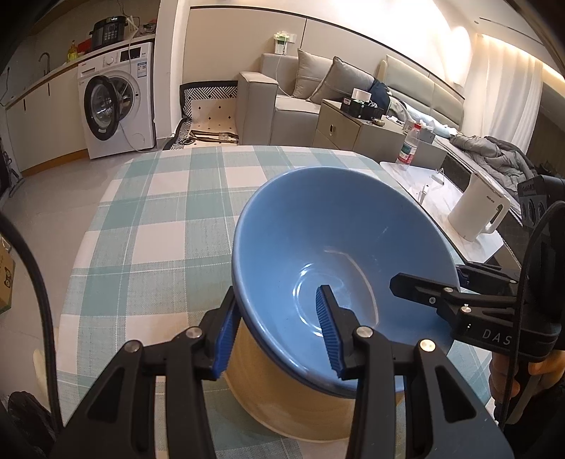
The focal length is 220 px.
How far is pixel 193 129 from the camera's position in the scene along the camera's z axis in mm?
1679

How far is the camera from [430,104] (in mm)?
1935

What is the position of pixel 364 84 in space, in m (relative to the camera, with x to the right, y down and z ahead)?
(0.669, -1.192, 1.330)

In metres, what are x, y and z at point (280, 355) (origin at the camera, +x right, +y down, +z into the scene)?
(0.000, 0.049, 0.079)

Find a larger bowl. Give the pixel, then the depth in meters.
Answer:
(283, 406), 0.140 meters

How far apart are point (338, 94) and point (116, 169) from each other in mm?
1705

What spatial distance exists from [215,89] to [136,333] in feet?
6.657

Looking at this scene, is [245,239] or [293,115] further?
[293,115]

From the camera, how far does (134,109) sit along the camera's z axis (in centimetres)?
105.3

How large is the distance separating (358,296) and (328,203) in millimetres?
87

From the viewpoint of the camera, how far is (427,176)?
2.874 feet

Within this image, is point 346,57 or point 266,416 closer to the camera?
point 266,416

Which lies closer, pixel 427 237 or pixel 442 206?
pixel 427 237

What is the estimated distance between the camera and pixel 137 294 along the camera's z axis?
0.205 meters

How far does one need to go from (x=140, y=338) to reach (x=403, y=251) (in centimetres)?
27.3

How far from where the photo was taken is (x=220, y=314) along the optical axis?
88 mm

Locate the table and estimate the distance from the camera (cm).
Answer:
(159, 230), 27.8 cm

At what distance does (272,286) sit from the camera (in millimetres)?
147

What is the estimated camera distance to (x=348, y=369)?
2.48 inches
